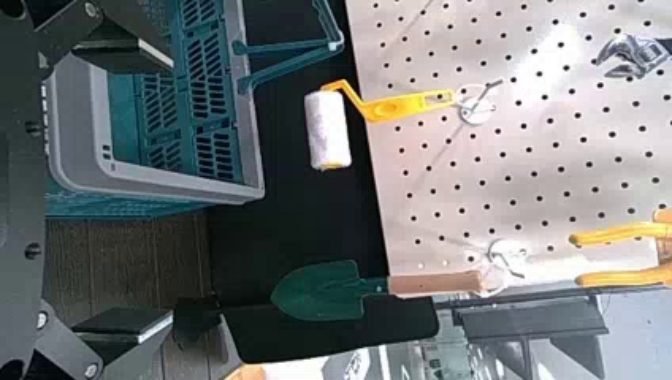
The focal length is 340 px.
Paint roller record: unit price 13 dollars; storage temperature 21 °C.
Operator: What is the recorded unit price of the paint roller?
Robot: 13 dollars
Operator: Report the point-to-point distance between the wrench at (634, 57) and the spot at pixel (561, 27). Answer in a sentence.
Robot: The Euclidean distance from the wrench at (634, 57) to the spot at pixel (561, 27) measures 12.1 cm.
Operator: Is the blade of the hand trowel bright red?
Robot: No, the blade of the trowel is dark green.
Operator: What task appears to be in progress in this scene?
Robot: Moving tools between a pegboard and a basket
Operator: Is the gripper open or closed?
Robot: Open
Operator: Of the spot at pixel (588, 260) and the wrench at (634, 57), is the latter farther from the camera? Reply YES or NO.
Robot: NO
